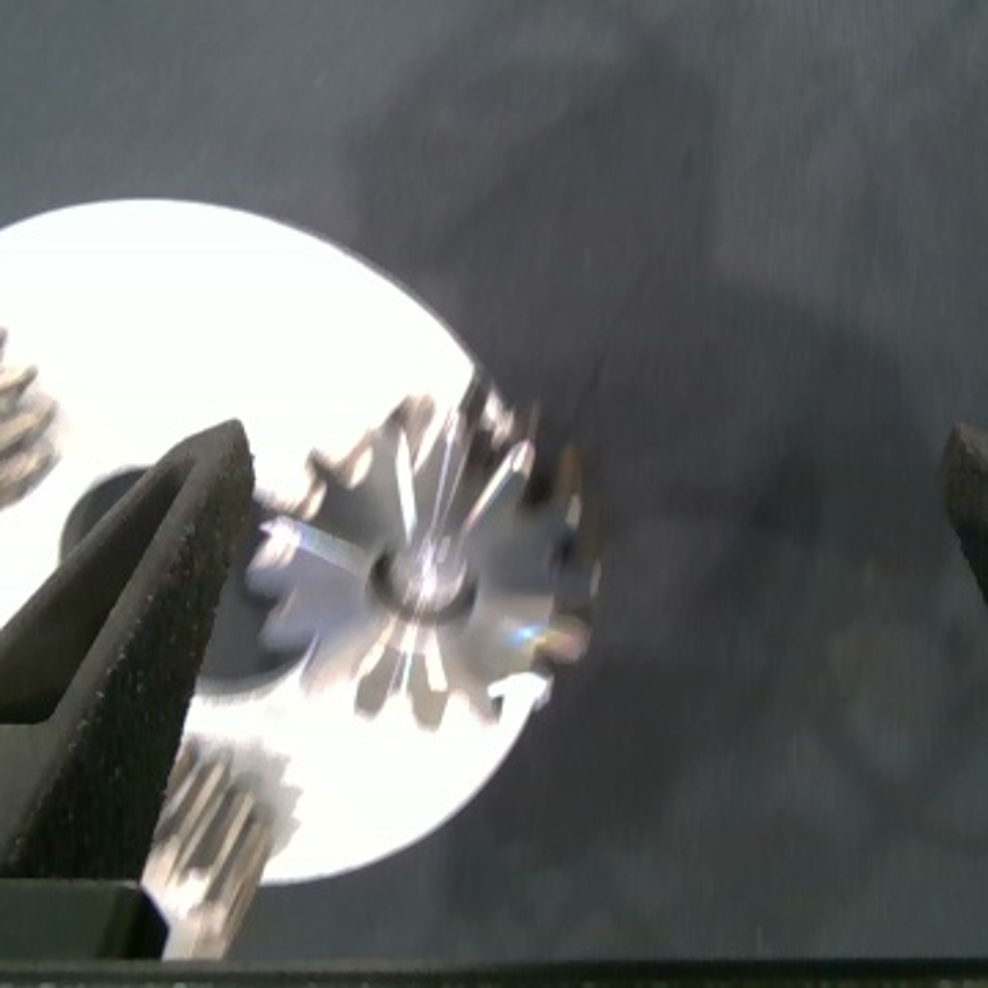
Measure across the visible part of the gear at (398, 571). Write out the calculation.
True span: about 4.5 cm
Edges: (275, 600), (583, 530)
Apparent span = sqrt((583 - 275)^2 + (600 - 530)^2) = 316 px
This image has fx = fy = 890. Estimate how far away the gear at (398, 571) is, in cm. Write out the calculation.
Distance from the camera = focal length * true span / apparent span = 890 * 4.5 / 316 = 12.7 cm
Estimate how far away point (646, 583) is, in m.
0.165
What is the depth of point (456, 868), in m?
0.192
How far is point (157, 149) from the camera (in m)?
0.146
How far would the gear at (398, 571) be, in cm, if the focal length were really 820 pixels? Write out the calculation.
Distance from the camera = focal length * true span / apparent span = 820 * 4.5 / 316 = 11.7 cm
